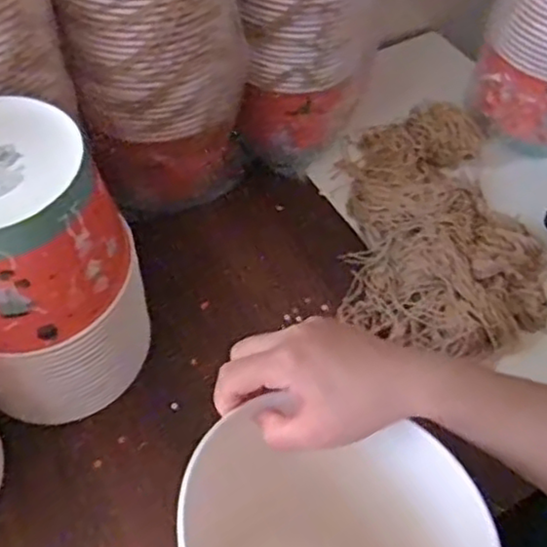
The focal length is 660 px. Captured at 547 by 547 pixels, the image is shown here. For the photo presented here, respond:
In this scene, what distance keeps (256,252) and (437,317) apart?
21.5cm

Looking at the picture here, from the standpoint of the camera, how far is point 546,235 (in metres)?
0.77

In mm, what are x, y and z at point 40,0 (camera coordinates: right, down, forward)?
(-186, -220, 504)

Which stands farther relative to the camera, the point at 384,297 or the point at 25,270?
the point at 384,297

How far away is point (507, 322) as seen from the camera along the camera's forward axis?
2.164 ft

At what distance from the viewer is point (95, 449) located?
0.61 metres

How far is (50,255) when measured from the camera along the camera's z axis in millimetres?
470

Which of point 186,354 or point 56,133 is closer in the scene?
point 56,133

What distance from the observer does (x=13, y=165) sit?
1.535 feet

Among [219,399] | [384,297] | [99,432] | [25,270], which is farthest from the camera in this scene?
[384,297]

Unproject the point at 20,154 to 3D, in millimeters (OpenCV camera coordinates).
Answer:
(-184, -89, 473)

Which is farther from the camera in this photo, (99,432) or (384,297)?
(384,297)

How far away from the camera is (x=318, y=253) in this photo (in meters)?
0.76

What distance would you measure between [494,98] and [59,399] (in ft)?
2.01

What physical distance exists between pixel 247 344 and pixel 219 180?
38.1cm

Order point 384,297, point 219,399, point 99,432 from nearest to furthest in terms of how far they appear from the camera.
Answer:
point 219,399, point 99,432, point 384,297

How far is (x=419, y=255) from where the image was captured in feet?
2.26

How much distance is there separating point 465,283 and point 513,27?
1.021 ft

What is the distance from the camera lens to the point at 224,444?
0.50 meters

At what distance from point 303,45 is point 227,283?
10.63 inches

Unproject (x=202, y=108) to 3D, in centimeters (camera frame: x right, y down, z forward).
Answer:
(-7.2, -17.0, 65.0)

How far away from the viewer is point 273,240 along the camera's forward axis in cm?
76.4

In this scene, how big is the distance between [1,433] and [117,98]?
1.066 ft
